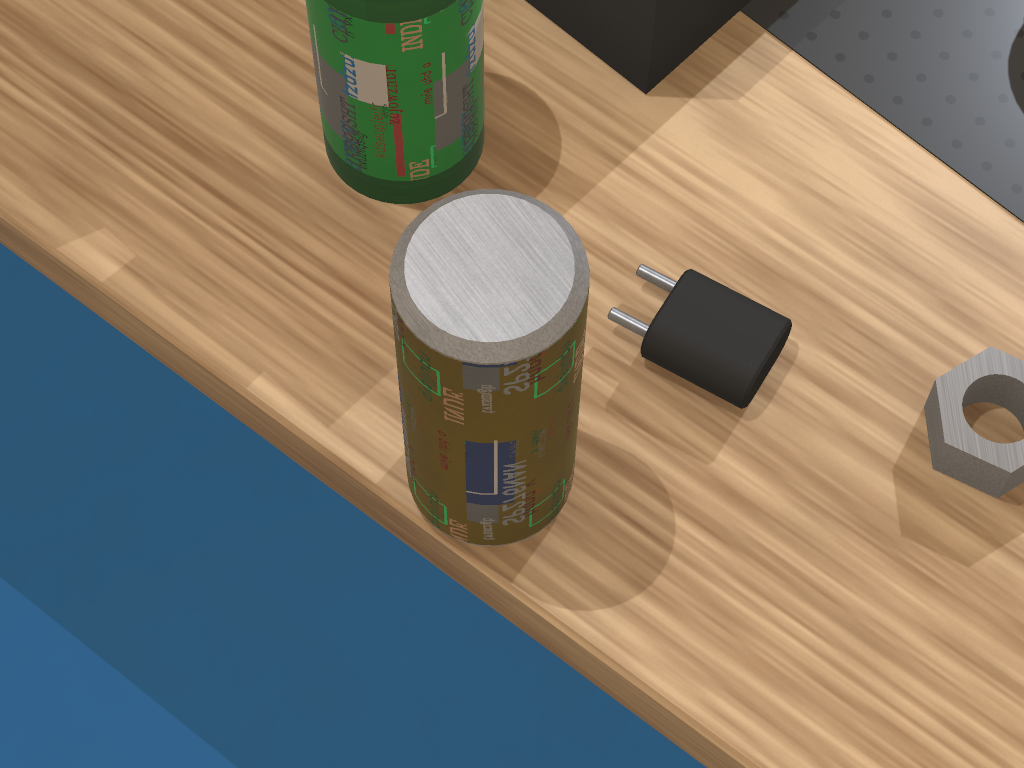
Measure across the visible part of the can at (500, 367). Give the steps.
Real span ≈ 5.1 cm
Endpoints: (397, 367), (582, 367)
Span in the image = 582 − 397 = 185 px
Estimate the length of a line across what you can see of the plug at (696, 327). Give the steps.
Real span ≈ 3.3 cm
Endpoints: (673, 372), (719, 284)
Span in the image = √((719 − 673)² + (372 − 284)²) = 99 px
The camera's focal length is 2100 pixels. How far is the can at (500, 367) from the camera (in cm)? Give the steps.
Depth = focal length × real span / span in the image = 2100 × 5.1 / 185 = 57.9 cm
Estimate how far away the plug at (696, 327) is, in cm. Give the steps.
Depth = focal length × real span / span in the image = 2100 × 3.3 / 99 = 70.0 cm
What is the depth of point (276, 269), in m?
0.704
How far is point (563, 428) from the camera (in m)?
0.603
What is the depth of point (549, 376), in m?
0.562
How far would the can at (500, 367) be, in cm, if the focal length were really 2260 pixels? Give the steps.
Depth = focal length × real span / span in the image = 2260 × 5.1 / 185 = 62.3 cm
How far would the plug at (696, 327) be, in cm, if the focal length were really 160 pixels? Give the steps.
Depth = focal length × real span / span in the image = 160 × 3.3 / 99 = 5.3 cm
